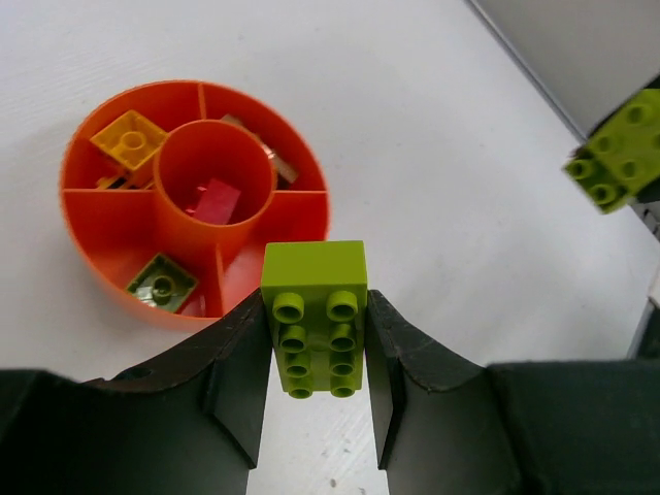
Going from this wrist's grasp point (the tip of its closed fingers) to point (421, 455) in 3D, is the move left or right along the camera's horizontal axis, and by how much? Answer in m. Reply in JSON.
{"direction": "right", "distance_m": 0.020}

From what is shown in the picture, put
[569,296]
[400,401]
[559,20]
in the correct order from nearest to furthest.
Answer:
[400,401], [569,296], [559,20]

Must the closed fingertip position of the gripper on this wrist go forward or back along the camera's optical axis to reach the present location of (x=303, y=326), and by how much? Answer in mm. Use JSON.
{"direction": "back", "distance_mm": 18}

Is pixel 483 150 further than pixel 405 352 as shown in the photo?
Yes

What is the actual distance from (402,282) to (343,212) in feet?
0.28

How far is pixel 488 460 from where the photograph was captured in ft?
0.13

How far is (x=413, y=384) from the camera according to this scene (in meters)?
0.07

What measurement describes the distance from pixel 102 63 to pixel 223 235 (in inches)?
8.95

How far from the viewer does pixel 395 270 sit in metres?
0.38

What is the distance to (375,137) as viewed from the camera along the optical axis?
422 mm

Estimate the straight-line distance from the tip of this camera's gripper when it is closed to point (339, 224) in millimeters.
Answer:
227

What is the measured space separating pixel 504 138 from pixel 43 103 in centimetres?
48.8

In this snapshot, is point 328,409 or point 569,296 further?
point 569,296

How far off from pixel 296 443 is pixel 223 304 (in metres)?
0.14

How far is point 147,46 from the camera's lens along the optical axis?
345 mm

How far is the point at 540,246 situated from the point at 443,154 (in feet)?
0.54

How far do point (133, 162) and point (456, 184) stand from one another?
0.34m

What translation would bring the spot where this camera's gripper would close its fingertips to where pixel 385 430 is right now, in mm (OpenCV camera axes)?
(17, 23, -62)

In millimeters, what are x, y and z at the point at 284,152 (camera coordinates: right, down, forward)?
(-33, -69, 276)

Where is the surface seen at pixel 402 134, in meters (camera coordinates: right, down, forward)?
(0.076, -0.130, 0.440)

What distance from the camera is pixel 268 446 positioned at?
0.956 feet

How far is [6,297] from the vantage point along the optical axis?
25.3cm

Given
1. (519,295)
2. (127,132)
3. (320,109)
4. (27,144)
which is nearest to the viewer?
(127,132)

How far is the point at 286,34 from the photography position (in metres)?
0.41

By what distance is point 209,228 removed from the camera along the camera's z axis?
0.20m

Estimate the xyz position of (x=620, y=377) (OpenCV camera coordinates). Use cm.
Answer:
(2.4, 1.0, 3.3)

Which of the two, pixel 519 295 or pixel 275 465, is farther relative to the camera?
pixel 519 295
